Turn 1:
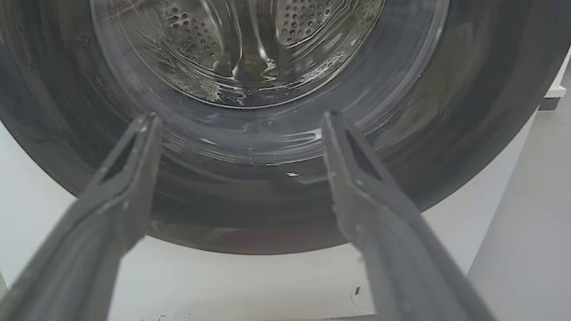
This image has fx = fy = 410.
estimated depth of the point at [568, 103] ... 130.7 cm
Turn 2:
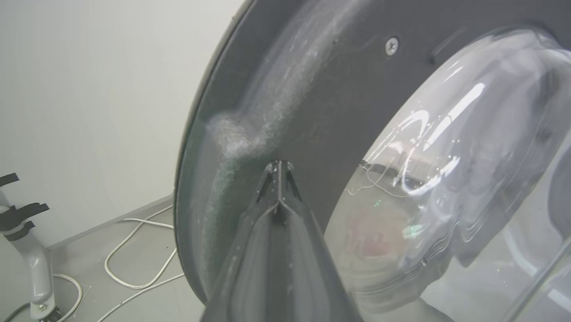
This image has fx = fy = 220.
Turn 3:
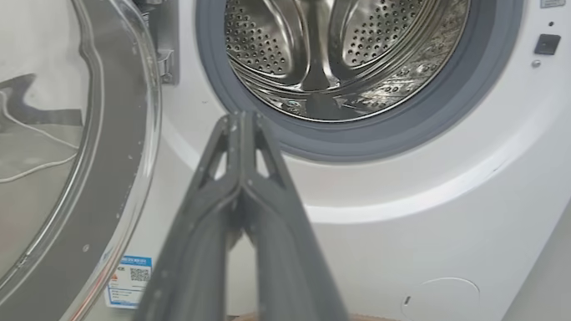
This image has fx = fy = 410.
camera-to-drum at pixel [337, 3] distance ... 79.0 cm
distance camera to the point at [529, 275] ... 84.6 cm
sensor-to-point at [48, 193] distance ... 31.0 cm
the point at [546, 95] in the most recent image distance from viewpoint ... 48.3 cm
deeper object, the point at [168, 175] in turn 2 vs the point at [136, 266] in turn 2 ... The point at [168, 175] in turn 2
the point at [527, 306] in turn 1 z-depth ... 72.6 cm
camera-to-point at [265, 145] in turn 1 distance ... 43.6 cm
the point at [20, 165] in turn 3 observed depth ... 28.0 cm
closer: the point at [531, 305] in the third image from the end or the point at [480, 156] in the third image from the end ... The point at [480, 156] in the third image from the end
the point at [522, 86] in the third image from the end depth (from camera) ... 36.8 cm
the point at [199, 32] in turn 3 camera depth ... 42.4 cm
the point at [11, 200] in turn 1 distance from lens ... 42.0 cm
